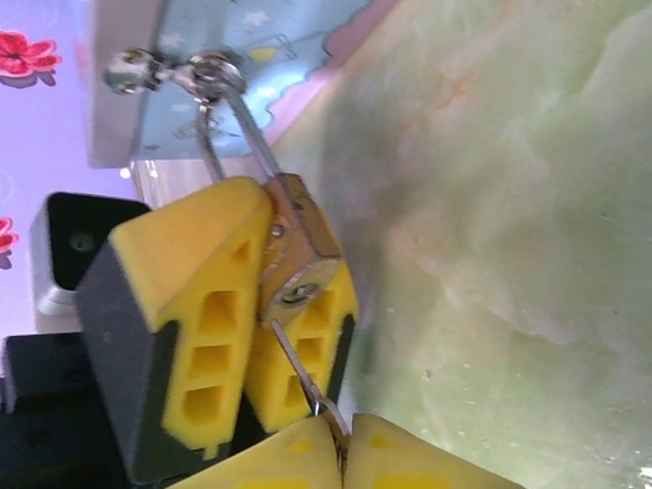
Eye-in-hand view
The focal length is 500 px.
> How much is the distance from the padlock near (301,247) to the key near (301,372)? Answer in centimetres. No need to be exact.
Somewhere around 4 centimetres.
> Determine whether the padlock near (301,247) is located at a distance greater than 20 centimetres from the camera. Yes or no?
no
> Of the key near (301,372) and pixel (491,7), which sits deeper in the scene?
The key near (301,372) lies farther out.
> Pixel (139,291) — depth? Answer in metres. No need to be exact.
0.11 metres or so.
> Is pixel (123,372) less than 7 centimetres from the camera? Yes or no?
no
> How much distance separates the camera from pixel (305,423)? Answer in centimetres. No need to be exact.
Estimated at 9 centimetres.
